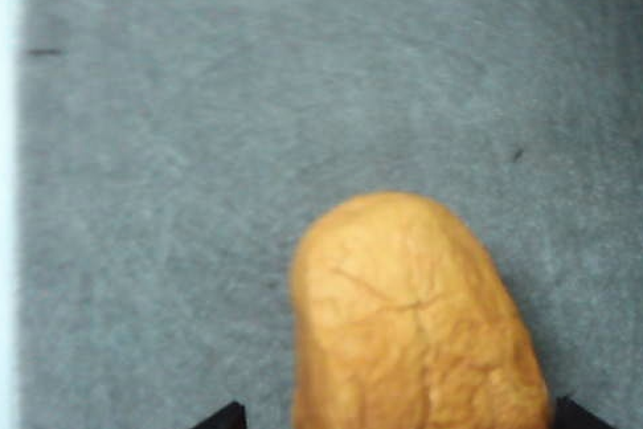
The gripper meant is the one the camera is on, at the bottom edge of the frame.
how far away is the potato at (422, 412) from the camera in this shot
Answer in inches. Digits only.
4.3
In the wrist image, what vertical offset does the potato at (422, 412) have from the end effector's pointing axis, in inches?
up by 0.4
